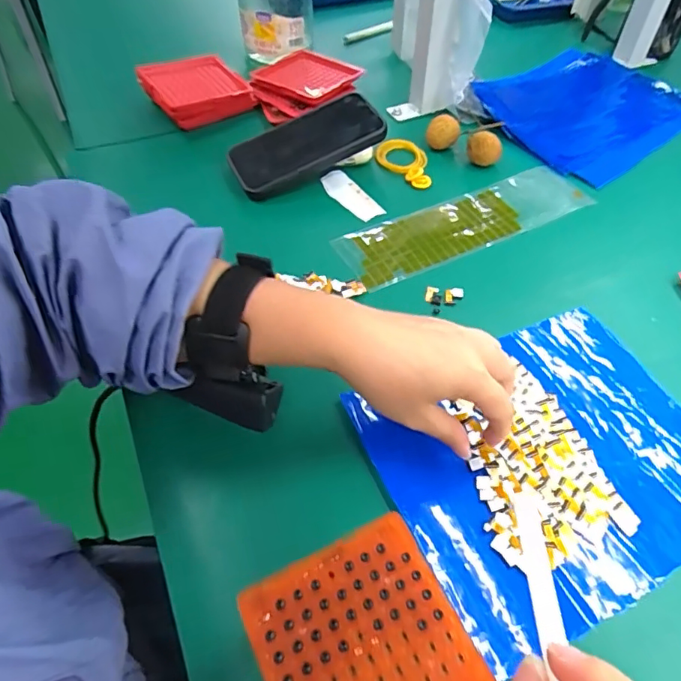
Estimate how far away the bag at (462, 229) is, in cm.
50.1
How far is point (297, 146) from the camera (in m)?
0.515
